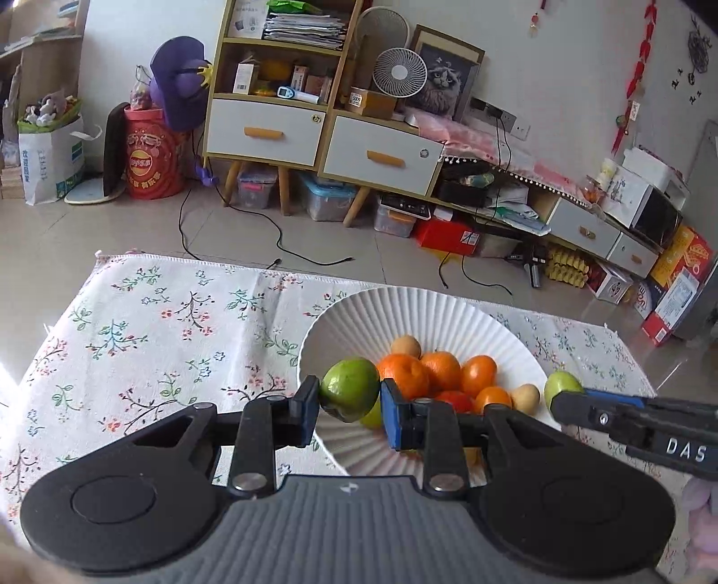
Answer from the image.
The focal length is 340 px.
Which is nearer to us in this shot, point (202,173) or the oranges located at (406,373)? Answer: It looks like the oranges located at (406,373) is nearer.
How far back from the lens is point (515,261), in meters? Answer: 1.309 m from the camera.
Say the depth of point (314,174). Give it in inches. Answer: 43.1 in, roughly.
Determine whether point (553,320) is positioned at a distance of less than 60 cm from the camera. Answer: Yes.
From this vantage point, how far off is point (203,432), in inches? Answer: Estimated at 3.1 in.
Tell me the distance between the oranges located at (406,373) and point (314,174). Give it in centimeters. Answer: About 102.0 cm apart.
